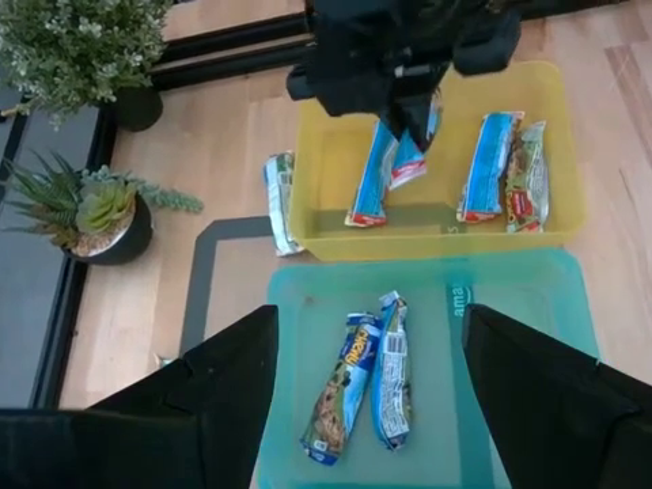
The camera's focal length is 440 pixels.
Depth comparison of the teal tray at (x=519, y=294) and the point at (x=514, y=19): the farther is the teal tray at (x=519, y=294).
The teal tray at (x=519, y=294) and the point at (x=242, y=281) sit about 27.8 centimeters from each other.
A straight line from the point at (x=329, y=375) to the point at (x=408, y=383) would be 7.4 centimeters long.
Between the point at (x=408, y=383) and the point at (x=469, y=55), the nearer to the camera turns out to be the point at (x=469, y=55).
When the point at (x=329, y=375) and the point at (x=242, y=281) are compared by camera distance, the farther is the point at (x=242, y=281).
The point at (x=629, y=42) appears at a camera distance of 49.8 centimeters.
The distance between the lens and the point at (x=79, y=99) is 48.6 centimeters.
